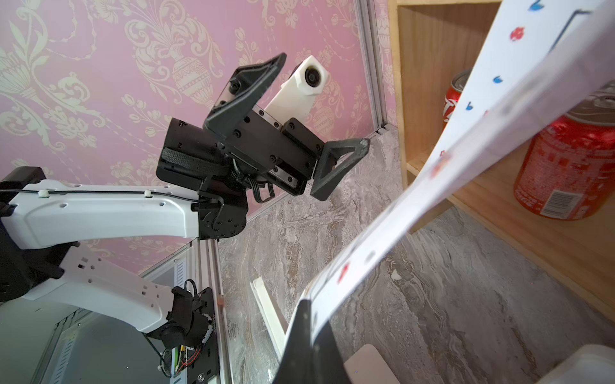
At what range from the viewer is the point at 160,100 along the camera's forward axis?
1.710ft

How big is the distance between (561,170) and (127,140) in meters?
0.762

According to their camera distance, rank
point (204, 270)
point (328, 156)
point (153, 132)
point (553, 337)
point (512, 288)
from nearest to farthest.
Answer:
point (328, 156)
point (553, 337)
point (512, 288)
point (153, 132)
point (204, 270)

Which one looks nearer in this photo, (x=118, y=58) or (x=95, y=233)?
(x=95, y=233)

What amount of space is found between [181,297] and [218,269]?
0.549ft

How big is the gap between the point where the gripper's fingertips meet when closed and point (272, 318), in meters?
0.106

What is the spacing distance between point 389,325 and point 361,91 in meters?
0.634

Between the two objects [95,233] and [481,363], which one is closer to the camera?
[95,233]

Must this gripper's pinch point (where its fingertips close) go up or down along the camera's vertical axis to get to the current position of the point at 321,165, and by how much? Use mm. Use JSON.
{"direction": "up", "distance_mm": 75}

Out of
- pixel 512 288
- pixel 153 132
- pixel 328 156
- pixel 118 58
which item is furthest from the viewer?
pixel 153 132

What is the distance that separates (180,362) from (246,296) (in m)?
0.184

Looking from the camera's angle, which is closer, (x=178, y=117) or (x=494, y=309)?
(x=494, y=309)

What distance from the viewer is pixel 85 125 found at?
488mm

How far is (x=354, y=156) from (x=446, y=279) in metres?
0.368

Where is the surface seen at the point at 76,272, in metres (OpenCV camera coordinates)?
(-0.322, 0.109, 0.299)

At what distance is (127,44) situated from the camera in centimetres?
45.0

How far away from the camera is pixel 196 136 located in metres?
0.252

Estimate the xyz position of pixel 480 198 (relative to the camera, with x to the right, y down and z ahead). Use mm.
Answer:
(217, 12, 271)

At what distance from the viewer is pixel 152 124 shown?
0.539 m

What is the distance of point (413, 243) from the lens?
1.579 feet

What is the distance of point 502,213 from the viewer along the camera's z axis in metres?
0.251

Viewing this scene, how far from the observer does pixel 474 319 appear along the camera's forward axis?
36.7 centimetres

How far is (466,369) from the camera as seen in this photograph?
0.334 meters

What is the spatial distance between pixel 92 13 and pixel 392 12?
0.549 meters

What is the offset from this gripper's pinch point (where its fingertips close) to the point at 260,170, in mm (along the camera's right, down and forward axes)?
(-49, -68, 124)

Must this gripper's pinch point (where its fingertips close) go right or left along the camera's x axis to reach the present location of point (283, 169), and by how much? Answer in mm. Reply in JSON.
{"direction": "left", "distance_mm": 27}

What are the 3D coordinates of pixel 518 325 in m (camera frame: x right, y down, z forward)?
(0.336, 0.204, 0.344)
